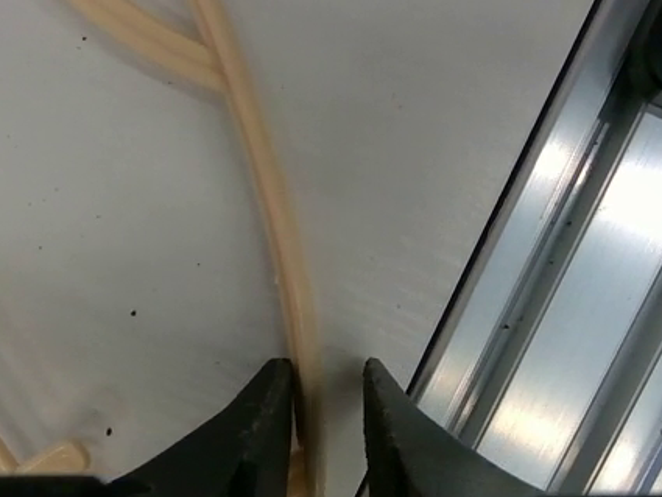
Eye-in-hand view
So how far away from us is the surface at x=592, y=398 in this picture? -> 14.8 centimeters
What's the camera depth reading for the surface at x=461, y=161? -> 14.9 centimeters
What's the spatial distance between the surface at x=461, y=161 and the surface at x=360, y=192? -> 2.5 centimeters
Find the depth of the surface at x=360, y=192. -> 15.0 centimeters
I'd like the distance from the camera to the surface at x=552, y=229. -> 14.9 centimeters
